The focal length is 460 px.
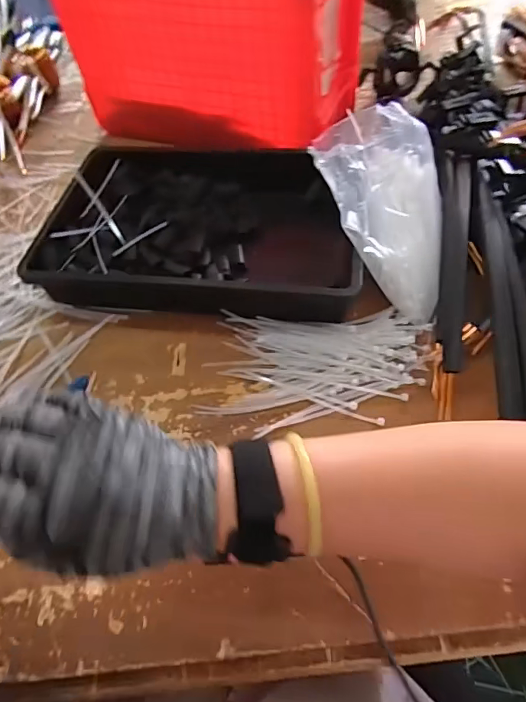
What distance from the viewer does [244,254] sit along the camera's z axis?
0.555 metres

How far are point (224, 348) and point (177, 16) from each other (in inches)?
16.30

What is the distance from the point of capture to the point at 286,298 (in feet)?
1.574

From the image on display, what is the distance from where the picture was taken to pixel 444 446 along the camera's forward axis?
10.36 inches

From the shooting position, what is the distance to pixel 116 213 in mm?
566

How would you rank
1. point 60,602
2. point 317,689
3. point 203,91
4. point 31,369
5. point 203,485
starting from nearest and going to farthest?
point 203,485 < point 60,602 < point 317,689 < point 31,369 < point 203,91

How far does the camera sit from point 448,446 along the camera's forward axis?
0.262 meters

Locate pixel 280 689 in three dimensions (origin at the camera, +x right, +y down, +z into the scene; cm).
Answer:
(1.7, 32.7, 44.2)

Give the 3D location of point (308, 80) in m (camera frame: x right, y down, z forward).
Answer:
(0.056, -0.331, 0.560)

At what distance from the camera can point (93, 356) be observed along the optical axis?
0.498 m

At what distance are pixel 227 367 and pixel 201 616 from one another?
22.4cm

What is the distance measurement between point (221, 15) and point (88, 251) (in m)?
0.318

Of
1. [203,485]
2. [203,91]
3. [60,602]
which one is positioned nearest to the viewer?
[203,485]

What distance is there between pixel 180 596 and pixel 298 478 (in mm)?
187

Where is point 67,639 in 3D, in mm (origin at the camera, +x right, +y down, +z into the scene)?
(-150, 220, 349)

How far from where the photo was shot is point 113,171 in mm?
605

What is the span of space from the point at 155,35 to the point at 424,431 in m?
0.600

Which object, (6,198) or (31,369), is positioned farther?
(6,198)

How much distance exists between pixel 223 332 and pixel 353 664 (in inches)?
12.59

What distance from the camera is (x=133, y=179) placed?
0.596m

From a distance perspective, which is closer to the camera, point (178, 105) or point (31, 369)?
point (31, 369)

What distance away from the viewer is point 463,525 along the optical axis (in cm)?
24.8
